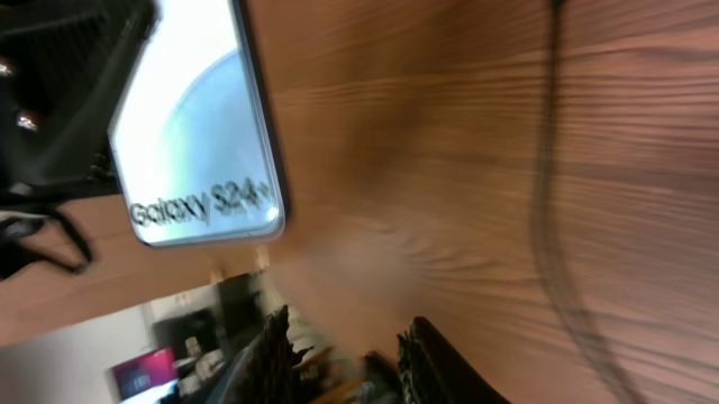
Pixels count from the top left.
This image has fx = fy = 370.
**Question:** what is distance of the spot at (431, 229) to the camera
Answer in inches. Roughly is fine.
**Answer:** 14 in

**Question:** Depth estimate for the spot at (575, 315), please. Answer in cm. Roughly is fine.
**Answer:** 26 cm

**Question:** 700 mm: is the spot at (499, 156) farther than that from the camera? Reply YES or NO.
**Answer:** NO

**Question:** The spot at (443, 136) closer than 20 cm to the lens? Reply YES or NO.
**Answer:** NO

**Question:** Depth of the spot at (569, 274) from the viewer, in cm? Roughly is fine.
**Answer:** 26 cm

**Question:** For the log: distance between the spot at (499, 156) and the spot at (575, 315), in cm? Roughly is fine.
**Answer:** 13 cm

